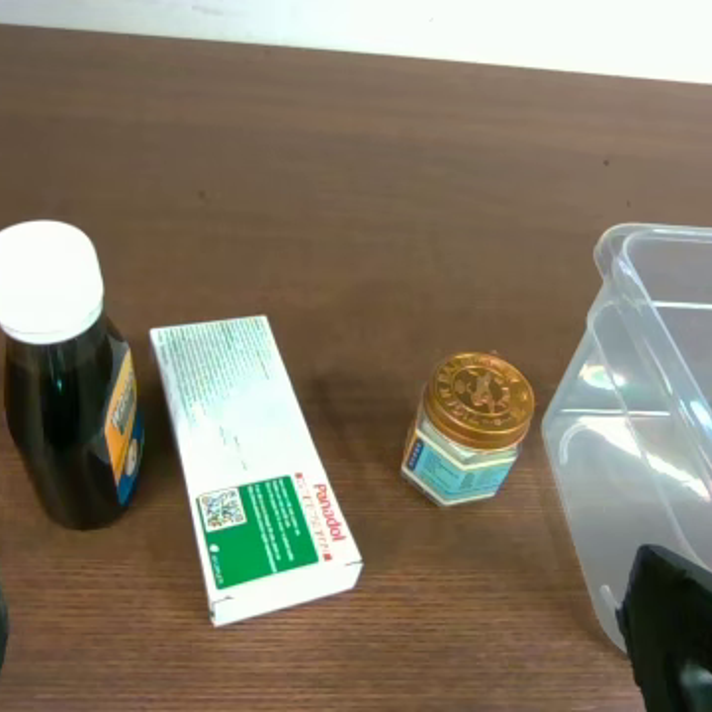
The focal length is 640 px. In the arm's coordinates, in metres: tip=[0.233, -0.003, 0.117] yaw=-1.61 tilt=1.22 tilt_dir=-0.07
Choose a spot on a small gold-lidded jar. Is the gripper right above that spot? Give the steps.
Small gold-lidded jar: at (469, 428)
Where the gripper would land: below the image
Gap right in the image ≈ 0.062 m
Gap up in the image ≈ 0.099 m
Image right, in the arm's axes = (cos(yaw), sin(yaw)) = (cos(-1.61), sin(-1.61)) = (-0.039, -0.999)
Image up, in the arm's axes = (-sin(yaw), cos(yaw)) = (0.999, -0.039)
Move = gap right · image right + gap up · image up = 0.062 · (-0.039, -0.999) + 0.099 · (0.999, -0.039) = (0.096, -0.066) m
Goal = tip + move = (0.233, -0.003) + (0.096, -0.066) = (0.329, -0.069) m
Distance to move = √(0.096² + (-0.066)²) = 0.116 m
Lined up (within 0.02 m)? 0.116 ≥ 0.02, so no
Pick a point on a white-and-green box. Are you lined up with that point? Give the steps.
White-and-green box: at (254, 469)
Where the gripper would land: below the image
Gap right in the image ≈ -0.012 m
Gap up in the image ≈ 0.088 m
Image right, in the arm's axes = (cos(yaw), sin(yaw)) = (cos(-1.61), sin(-1.61)) = (-0.039, -0.999)
Image up, in the arm's axes = (-sin(yaw), cos(yaw)) = (0.999, -0.039)
Move = gap right · image right + gap up · image up = -0.012 · (-0.039, -0.999) + 0.088 · (0.999, -0.039) = (0.088, 0.009) m
Goal = tip + move = (0.233, -0.003) + (0.088, 0.009) = (0.321, 0.006) m
Distance to move = √(0.088² + 0.009²) = 0.088 m
Lined up (within 0.02 m)? 0.088 ≥ 0.02, so no
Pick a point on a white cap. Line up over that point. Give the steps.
White cap: at (44, 281)
Where the gripper would land: below the image
Gap right in the image ≈ -0.071 m
Gap up in the image ≈ 0.091 m
Image right, in the arm's axes = (cos(yaw), sin(yaw)) = (cos(-1.61), sin(-1.61)) = (-0.039, -0.999)
Image up, in the arm's axes = (-sin(yaw), cos(yaw)) = (0.999, -0.039)
Move = gap right · image right + gap up · image up = -0.071 · (-0.039, -0.999) + 0.091 · (0.999, -0.039) = (0.094, 0.067) m
Goal = tip + move = (0.233, -0.003) + (0.094, 0.067) = (0.327, 0.064) m
Distance to move = √(0.094² + 0.067²) = 0.115 m
Already lined up (within 0.02 m)? 0.115 ≥ 0.02, so no
